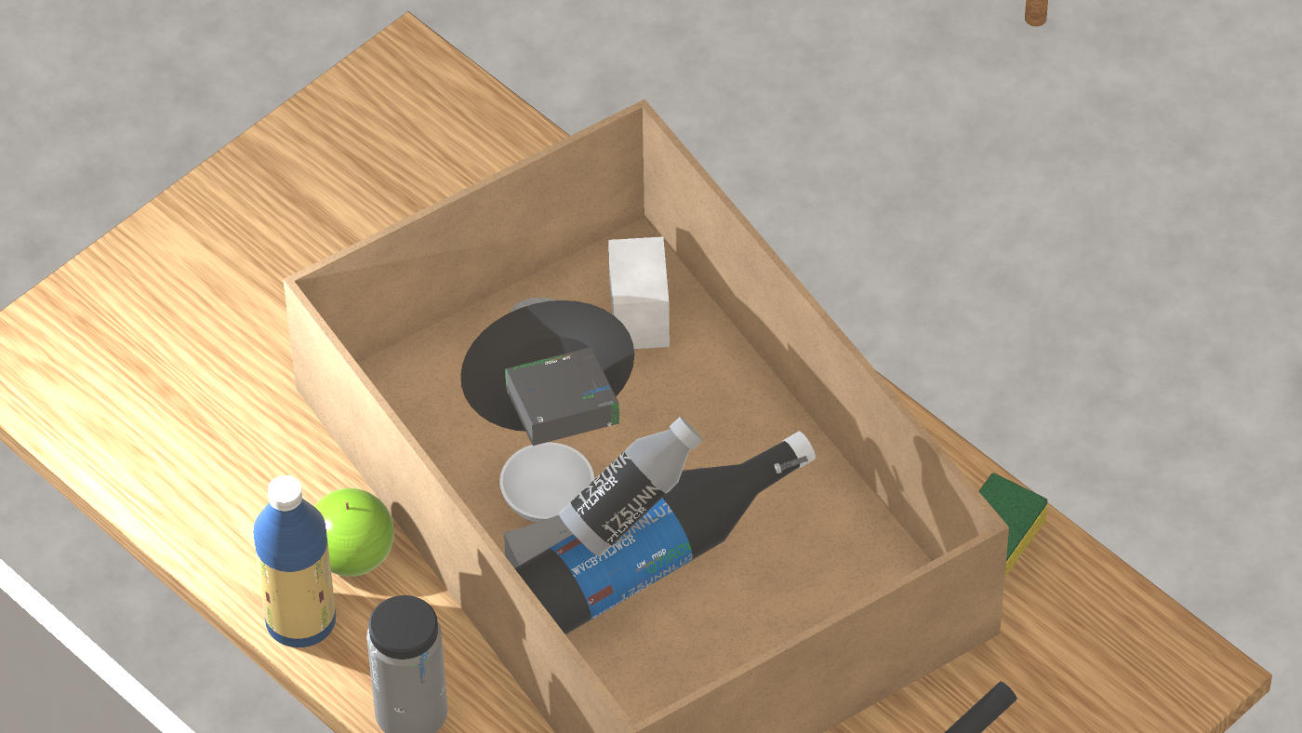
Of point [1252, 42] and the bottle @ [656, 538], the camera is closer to the bottle @ [656, 538].
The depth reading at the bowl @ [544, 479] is 443 centimetres.
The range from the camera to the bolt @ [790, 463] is 433 centimetres.
